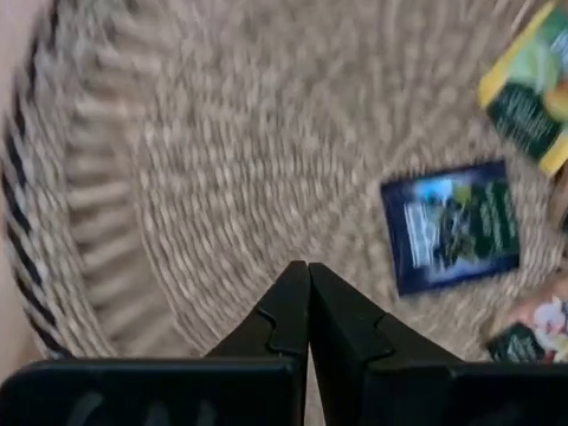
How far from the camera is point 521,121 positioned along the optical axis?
0.728 ft

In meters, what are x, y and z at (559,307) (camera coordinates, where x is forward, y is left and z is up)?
(0.232, -0.167, -0.057)

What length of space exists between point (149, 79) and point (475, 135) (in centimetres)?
18.3

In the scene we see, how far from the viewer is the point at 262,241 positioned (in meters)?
0.203

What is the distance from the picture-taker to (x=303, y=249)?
0.206 metres

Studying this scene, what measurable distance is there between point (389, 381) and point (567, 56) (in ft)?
0.863

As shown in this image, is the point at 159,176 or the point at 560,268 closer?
the point at 159,176

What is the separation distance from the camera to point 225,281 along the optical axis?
0.659 ft

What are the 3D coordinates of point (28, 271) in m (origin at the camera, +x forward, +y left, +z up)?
(0.187, 0.127, -0.029)

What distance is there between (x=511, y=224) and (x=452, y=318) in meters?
0.065

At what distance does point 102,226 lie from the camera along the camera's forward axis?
192 mm

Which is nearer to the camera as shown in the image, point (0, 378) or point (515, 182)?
point (0, 378)

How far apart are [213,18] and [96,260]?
0.139m

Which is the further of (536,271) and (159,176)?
(536,271)

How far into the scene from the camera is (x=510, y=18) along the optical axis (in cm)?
22.6

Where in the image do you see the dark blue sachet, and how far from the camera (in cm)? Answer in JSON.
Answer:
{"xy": [453, 225], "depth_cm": 21.5}

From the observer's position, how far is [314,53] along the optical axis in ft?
0.681

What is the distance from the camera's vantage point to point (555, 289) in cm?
23.3
